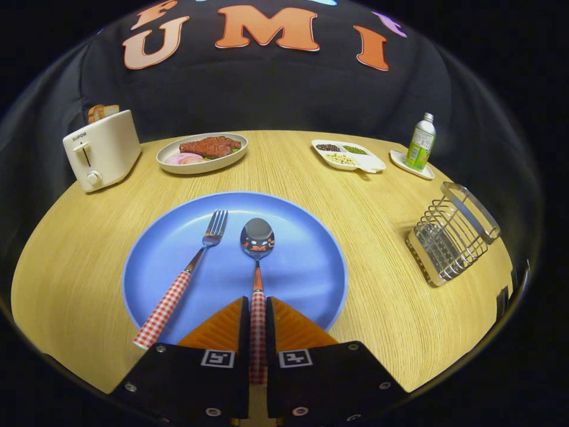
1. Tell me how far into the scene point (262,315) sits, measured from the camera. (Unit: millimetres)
It's roughly 115 millimetres from the lens.
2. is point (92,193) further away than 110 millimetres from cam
Yes
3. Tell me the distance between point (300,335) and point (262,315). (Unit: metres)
They're about 0.039 metres apart.
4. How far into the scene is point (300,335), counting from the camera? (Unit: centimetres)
8.5 centimetres, roughly.
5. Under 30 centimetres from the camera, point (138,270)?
Yes
